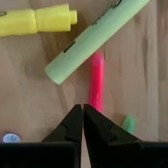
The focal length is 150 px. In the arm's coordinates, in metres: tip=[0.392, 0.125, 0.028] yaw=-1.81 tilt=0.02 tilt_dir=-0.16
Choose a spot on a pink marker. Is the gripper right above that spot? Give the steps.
Pink marker: at (96, 82)
Where the gripper would land: (80, 92)
Error right in the image ~ 0.014 m
Error up in the image ~ 0.011 m
Image right, in the arm's axes = (cos(yaw), sin(yaw)) = (cos(-1.81), sin(-1.81)) = (-0.237, -0.972)
Image up, in the arm's axes = (-sin(yaw), cos(yaw)) = (0.972, -0.237)
Move = error right * image right + error up * image up = 0.014 * (-0.237, -0.972) + 0.011 * (0.972, -0.237) = (0.007, -0.016) m
Target = tip + move = (0.392, 0.125) + (0.007, -0.016) = (0.399, 0.109) m
Distance to move = sqrt(0.007**2 + (-0.016)**2) = 0.017 m
Lined up (within 0.02 m)? 0.017 < 0.02, so yes
